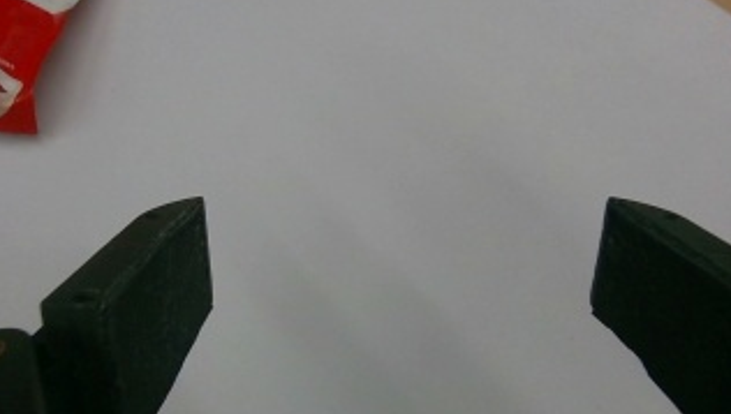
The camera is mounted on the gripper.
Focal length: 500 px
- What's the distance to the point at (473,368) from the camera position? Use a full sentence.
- The distance from the camera to the point at (473,368) is 18.3 centimetres.
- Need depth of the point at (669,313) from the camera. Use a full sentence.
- In camera coordinates, the point at (669,313) has a depth of 8.0 centimetres.
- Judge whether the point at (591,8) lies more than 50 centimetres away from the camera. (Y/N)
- N
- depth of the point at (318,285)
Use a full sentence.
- From the viewpoint of this photo, the point at (318,285) is 18.8 centimetres away.
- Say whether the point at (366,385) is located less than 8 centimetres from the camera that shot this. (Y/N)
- N
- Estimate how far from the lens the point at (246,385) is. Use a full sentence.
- From the lens, the point at (246,385) is about 16.8 centimetres away.
